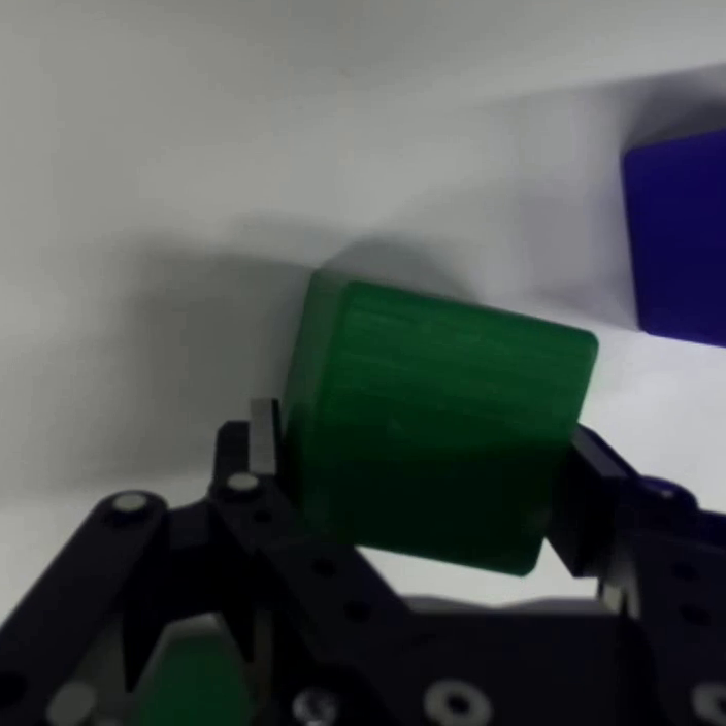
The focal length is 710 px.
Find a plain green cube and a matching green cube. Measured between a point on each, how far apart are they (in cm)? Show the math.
Plain green cube: pixel (452, 386), depth ≈ 13.6 cm
Matching green cube: pixel (196, 680), depth ≈ 16.3 cm
Difference across the image ≈ 8.7 cm
Depth difference = 16.3 − 13.6 = 2.7 cm
Distance = √(difference across the image² + depth difference²) = √(8.7² + 2.7²) = 9.1 cm
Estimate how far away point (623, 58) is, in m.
0.181
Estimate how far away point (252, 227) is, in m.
0.173
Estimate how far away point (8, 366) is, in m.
0.168
